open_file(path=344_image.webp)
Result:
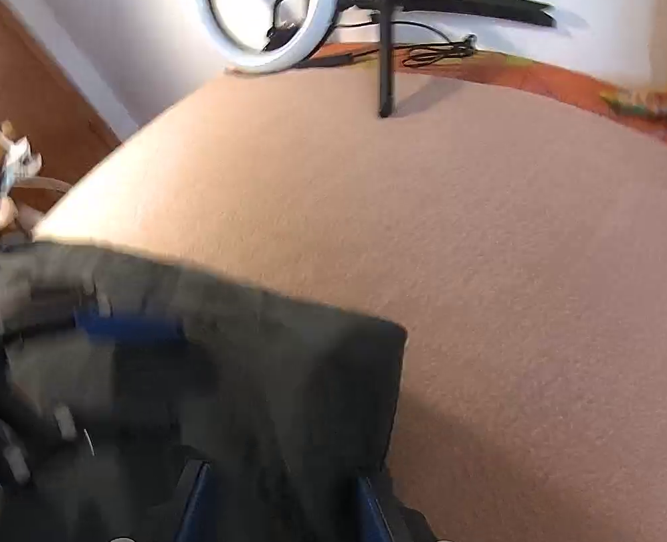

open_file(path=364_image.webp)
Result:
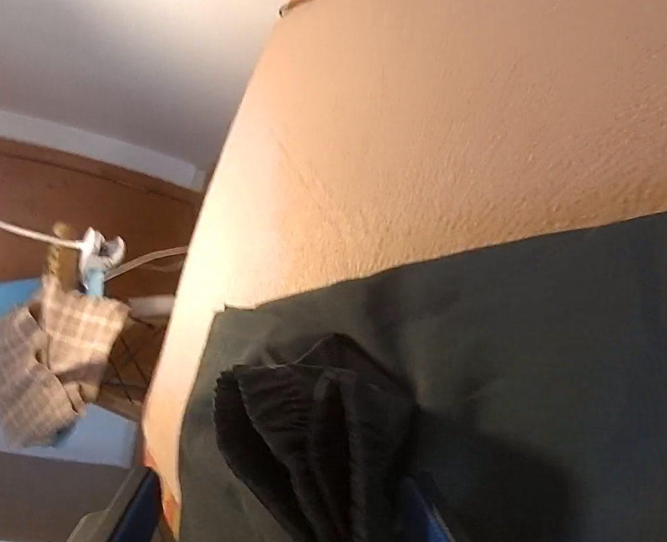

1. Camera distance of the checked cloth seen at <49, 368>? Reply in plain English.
The distance between the lens and the checked cloth seen at <49, 368> is 54.9 cm.
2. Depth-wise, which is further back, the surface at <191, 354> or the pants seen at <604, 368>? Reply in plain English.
When the surface at <191, 354> and the pants seen at <604, 368> are compared by camera distance, the farther is the surface at <191, 354>.
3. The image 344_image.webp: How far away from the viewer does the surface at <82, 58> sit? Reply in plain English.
The surface at <82, 58> sits 129.4 cm from the camera.
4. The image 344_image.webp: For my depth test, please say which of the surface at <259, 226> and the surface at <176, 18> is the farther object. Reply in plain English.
Of the surface at <259, 226> and the surface at <176, 18>, the camera is farther from the surface at <176, 18>.
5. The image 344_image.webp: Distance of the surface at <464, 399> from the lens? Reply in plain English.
The surface at <464, 399> sits 15.6 cm from the camera.
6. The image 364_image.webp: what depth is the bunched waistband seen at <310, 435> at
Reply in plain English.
The bunched waistband seen at <310, 435> lies at roughly 10.8 cm from the camera.
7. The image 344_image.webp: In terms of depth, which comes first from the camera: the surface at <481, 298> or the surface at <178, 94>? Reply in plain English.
Of the surface at <481, 298> and the surface at <178, 94>, nearest the camera position is the surface at <481, 298>.
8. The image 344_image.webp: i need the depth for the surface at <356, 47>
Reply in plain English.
The camera's distance to the surface at <356, 47> comes out to 45.4 cm.
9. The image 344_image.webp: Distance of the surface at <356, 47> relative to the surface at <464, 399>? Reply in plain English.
The segment joining the surface at <464, 399> and the surface at <356, 47> has a length of 44.1 cm.
